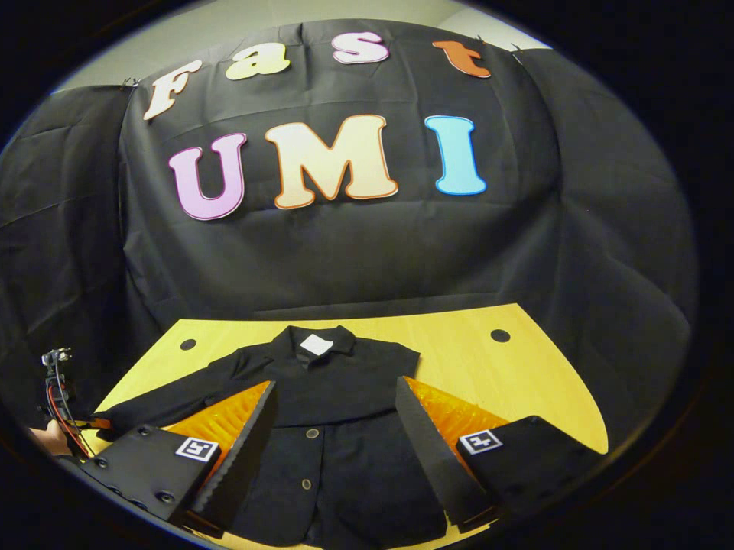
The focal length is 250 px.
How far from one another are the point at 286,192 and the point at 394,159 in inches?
13.15

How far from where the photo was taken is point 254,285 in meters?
0.775

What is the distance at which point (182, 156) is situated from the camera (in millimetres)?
567

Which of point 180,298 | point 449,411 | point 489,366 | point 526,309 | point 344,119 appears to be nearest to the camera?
point 449,411

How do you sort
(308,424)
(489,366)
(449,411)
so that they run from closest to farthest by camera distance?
1. (449,411)
2. (308,424)
3. (489,366)

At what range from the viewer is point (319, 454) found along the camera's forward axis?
10.92 inches

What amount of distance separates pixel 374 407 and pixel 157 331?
96.9cm

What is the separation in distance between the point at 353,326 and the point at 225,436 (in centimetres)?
59.5

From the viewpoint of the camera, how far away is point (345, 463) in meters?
0.265

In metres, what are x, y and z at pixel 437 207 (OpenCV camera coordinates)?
(0.220, -0.235, 0.728)

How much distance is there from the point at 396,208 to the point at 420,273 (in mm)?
246

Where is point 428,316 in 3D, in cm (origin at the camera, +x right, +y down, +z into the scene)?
(17.5, 12.7, 68.5)

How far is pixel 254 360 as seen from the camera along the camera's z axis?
497 millimetres

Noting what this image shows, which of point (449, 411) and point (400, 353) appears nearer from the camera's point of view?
point (449, 411)

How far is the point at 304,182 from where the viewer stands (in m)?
0.670

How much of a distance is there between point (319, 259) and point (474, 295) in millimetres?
562

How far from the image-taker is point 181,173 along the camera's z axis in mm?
590

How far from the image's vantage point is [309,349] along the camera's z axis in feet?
1.763

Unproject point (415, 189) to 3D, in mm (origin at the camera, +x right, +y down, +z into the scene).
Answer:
(150, -287, 705)

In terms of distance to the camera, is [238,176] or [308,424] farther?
[238,176]

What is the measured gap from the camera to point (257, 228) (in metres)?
0.707

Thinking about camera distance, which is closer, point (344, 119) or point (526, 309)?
point (344, 119)

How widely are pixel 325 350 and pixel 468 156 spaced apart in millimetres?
758
